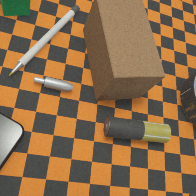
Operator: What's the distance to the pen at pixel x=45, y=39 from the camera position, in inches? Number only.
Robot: 10.1
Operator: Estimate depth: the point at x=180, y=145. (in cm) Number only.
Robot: 26.6
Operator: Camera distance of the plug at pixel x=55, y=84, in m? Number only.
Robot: 0.238
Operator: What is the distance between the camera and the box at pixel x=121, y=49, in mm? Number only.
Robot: 219
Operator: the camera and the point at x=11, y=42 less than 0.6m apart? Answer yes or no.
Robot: Yes
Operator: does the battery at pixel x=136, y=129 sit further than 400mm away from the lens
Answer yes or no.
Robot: No
